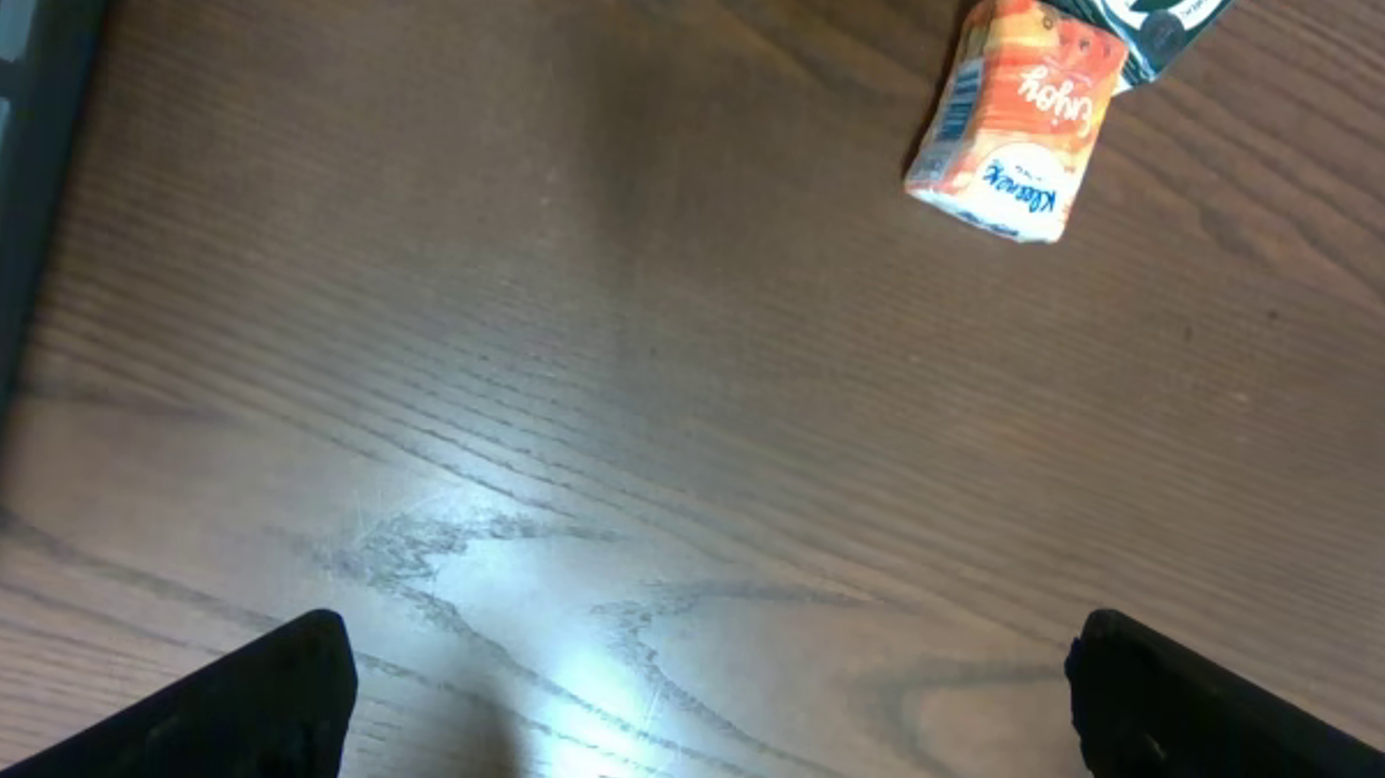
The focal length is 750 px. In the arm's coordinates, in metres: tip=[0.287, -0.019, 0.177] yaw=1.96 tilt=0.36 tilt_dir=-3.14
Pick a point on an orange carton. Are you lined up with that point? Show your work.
Orange carton: pixel (1000, 167)
Spot straight below the gripper: (628, 420)
Offset right in the picture ≈ 0.123 m
Offset up in the picture ≈ 0.090 m
Picture right, in the arm's axes = (cos(yaw), sin(yaw)) = (cos(1.96), sin(1.96)) = (-0.379, 0.925)
Picture up, in the arm's axes = (-sin(yaw), cos(yaw)) = (-0.925, -0.379)
Move = offset right × picture right + offset up × picture up = 0.123 × (-0.379, 0.925) + 0.090 × (-0.925, -0.379) = (-0.130, 0.080) m
Target = tip + move = (0.287, -0.019) + (-0.130, 0.080) = (0.157, 0.061) m
Distance to move = √((-0.130)² + 0.080²) = 0.153 m
Lined up (within 0.02 m)? 0.153 ≥ 0.02, so no
